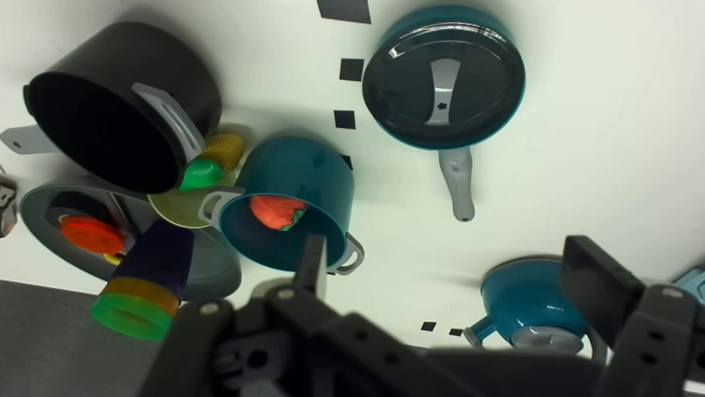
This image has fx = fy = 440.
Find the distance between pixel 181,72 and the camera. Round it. 31 cm
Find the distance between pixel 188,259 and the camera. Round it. 51 cm
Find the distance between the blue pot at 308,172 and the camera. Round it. 37 cm
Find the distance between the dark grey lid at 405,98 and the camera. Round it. 33 cm
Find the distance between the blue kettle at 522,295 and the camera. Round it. 47 cm
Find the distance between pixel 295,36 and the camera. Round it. 33 cm
